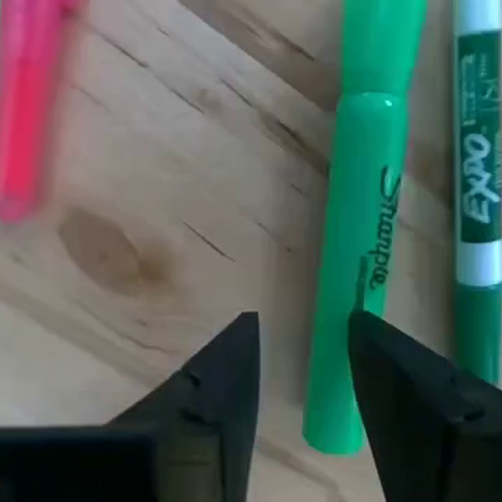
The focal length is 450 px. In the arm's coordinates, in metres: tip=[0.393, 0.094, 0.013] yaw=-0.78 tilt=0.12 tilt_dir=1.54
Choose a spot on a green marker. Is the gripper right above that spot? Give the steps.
Green marker: at (384, 21)
Spot straight below the gripper: (310, 316)
Error right in the picture: about 0.013 m
Error up in the picture: about 0.069 m
Picture right, in the arm's axes = (cos(yaw), sin(yaw)) = (cos(-0.78), sin(-0.78)) = (0.711, -0.703)
Picture up, in the arm's axes = (-sin(yaw), cos(yaw)) = (0.703, 0.711)
Move = error right * picture right + error up * picture up = 0.013 * (0.711, -0.703) + 0.069 * (0.703, 0.711) = (0.058, 0.040) m
Target = tip + move = (0.393, 0.094) + (0.058, 0.040) = (0.451, 0.134) m
Distance to move = sqrt(0.058^2 + 0.040^2) = 0.070 m
Lined up (within 0.02 m)? 0.070 >= 0.02, so no
